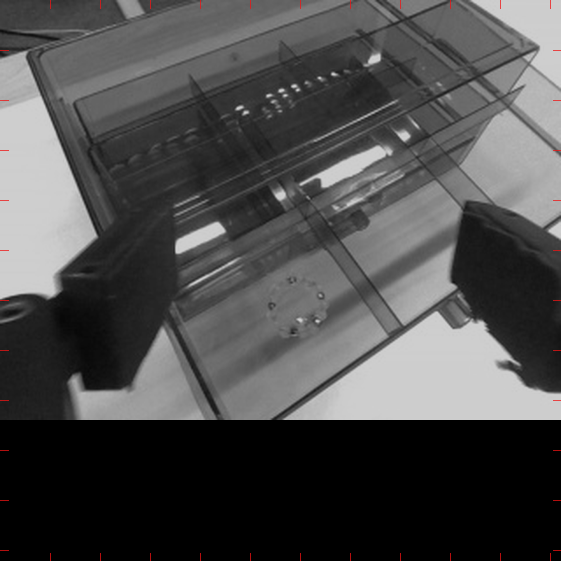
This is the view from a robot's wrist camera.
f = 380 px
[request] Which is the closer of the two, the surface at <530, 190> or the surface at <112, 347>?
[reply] surface at <112, 347>
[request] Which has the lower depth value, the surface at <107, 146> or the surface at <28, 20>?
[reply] surface at <107, 146>
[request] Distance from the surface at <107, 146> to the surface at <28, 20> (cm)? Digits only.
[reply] 154.8
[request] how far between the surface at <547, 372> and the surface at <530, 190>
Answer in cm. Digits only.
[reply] 25.5
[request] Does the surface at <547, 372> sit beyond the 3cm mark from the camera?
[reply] Yes.
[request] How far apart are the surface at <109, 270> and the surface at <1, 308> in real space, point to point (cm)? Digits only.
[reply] 1.8
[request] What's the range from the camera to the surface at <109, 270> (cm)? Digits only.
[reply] 6.6
